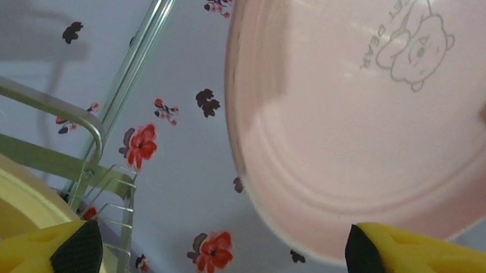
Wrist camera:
- the yellow plate at [3, 196] left/right of gripper: left
- the rack at [38, 102] L-R distance from jaws: left 18.6 centimeters
- the rack at [38, 102] depth value: 33.8 centimeters
- fingertip approach offset of the yellow plate at [3, 196]: 3.6 centimeters
